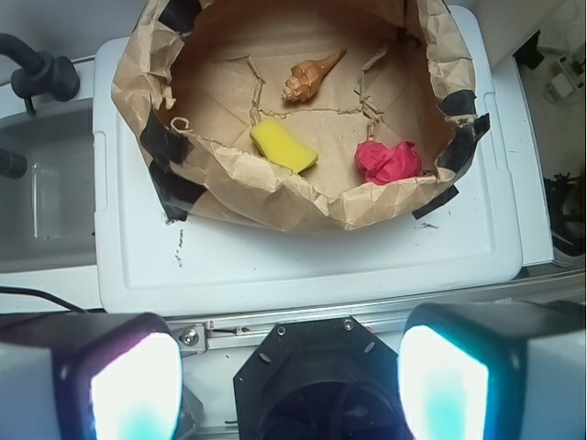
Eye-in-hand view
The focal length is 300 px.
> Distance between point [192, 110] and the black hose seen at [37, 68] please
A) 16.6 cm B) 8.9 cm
A) 16.6 cm
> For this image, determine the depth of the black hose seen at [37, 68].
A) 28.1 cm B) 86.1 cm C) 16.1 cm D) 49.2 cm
A) 28.1 cm
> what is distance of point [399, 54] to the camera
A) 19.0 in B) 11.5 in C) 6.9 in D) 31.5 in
B) 11.5 in
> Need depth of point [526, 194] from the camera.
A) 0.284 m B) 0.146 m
A) 0.284 m
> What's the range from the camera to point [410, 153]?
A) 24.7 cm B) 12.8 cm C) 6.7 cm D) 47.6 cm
A) 24.7 cm
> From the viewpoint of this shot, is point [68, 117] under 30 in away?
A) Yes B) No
A) Yes
